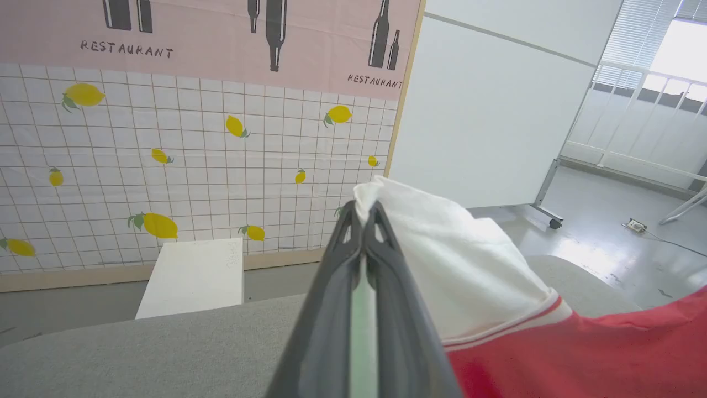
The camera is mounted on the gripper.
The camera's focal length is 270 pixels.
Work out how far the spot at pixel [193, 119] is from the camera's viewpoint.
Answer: About 66.9 centimetres
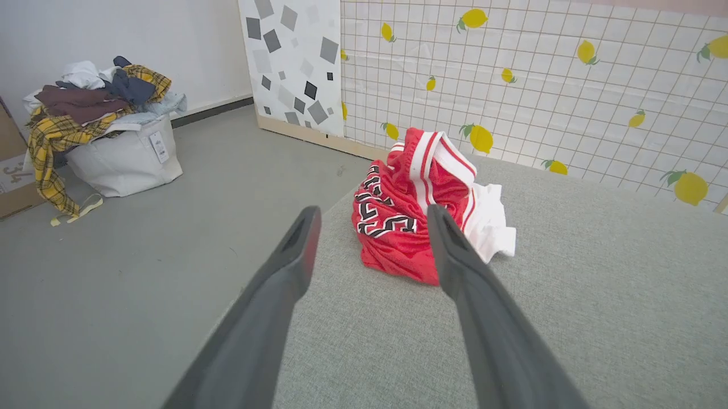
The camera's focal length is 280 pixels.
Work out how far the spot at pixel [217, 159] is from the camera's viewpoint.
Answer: About 128.4 centimetres
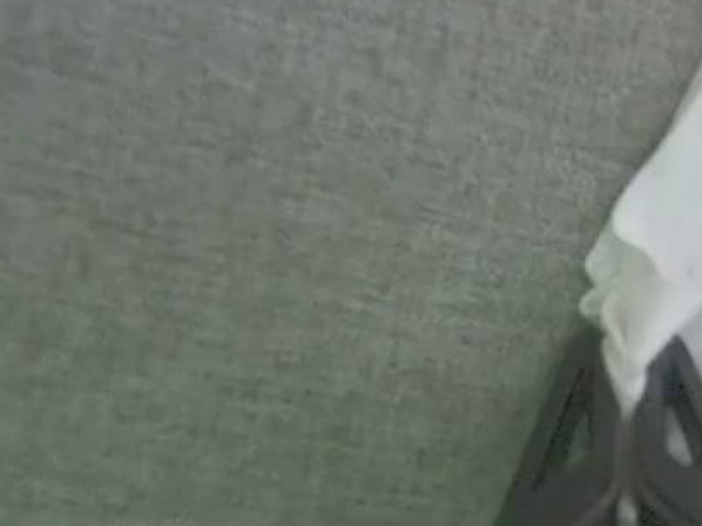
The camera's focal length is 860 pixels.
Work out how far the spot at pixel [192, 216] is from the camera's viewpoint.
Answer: About 9.5 centimetres
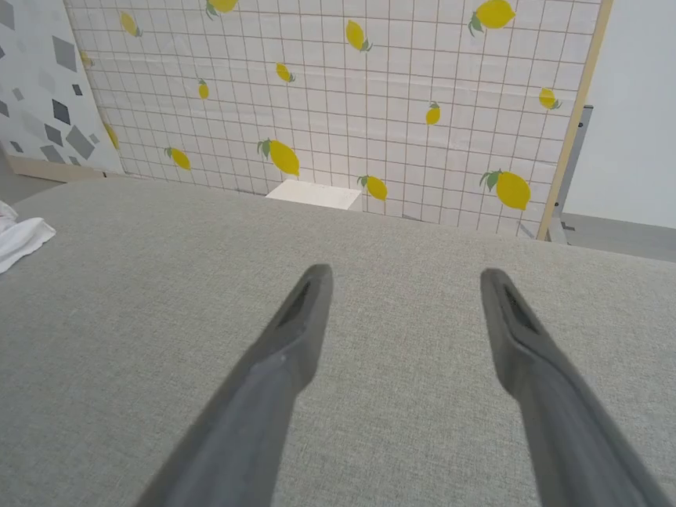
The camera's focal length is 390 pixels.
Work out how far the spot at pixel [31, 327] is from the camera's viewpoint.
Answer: About 32.6 centimetres
